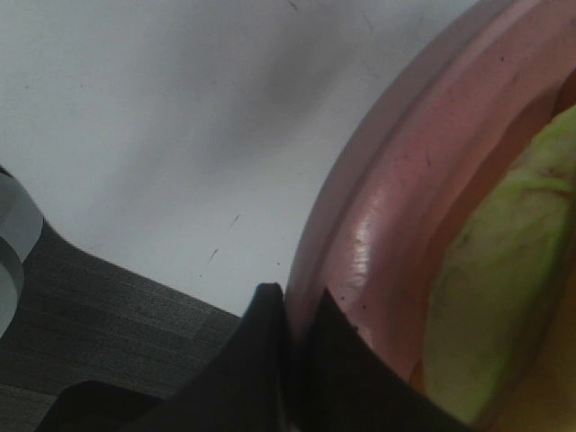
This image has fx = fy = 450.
Q1. How far does the camera sit from the white table at (179, 118)?
Options: 22.8 cm | 13.0 cm | 70.3 cm | 40.0 cm
A1. 22.8 cm

Q2. At what distance from the camera does the sandwich at (504, 289) appear?
Options: 12.6 cm | 6.1 cm | 2.9 cm | 1.4 cm
A2. 12.6 cm

Q3. distance from camera to point (92, 198)?
Options: 11.3 cm | 22.8 cm | 45.9 cm | 92.5 cm
A3. 22.8 cm

Q4. What is the direct line distance between the white table at (179, 118) and the sandwich at (504, 289)?
Options: 16.7 cm | 8.2 cm | 4.0 cm | 33.9 cm
A4. 16.7 cm

Q5. Find the distance between point (472, 228) and the camera.
Options: 6.9 cm | 12.8 cm | 3.8 cm | 2.0 cm
A5. 12.8 cm

Q6. depth from camera for point (221, 117)
Options: 23.5 cm | 51.0 cm | 10.8 cm | 5.0 cm
A6. 23.5 cm

Q7. Guess how far point (209, 283) is from the lens.
Options: 27.0 cm | 7.0 cm | 13.8 cm
A7. 27.0 cm

